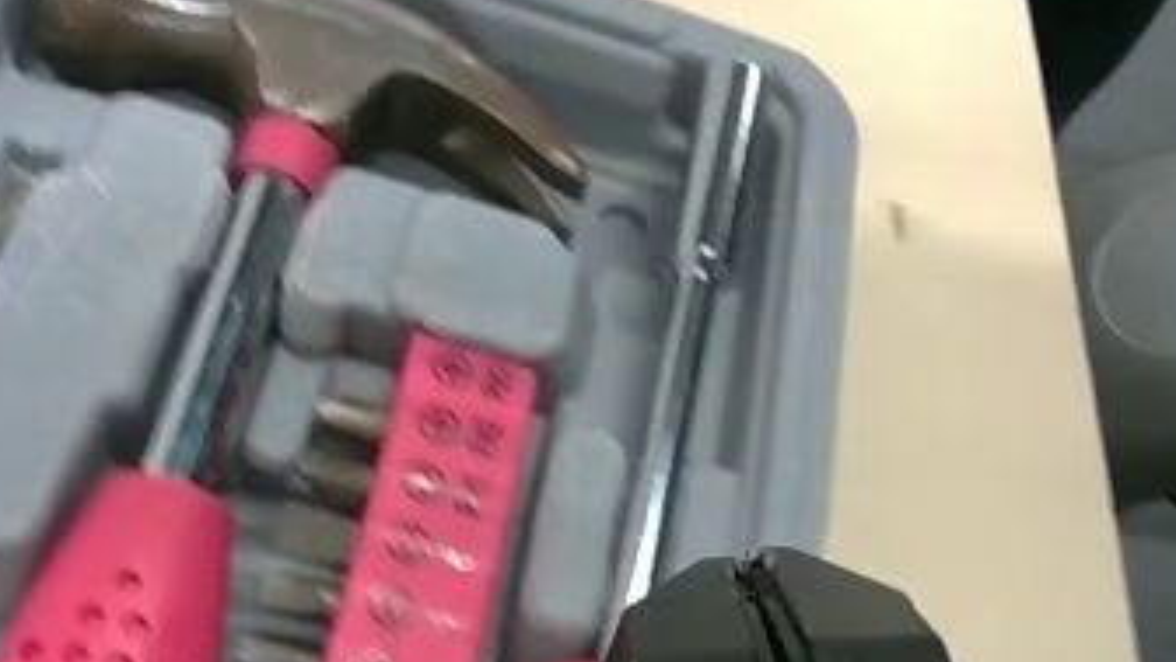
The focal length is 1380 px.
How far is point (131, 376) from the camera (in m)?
0.143
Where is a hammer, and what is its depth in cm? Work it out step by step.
Position in the image: (292, 43)
Edge pixels: (37, 20), (561, 129)
Span in pixels = √((561 − 37)² + (129 − 20)²) = 535 px
Real span ≈ 6.4 cm
Distance from the camera = focal length × real span / span in pixels = 1380 × 6.4 / 535 = 16.5 cm
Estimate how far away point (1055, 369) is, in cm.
18.1
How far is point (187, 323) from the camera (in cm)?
15.1
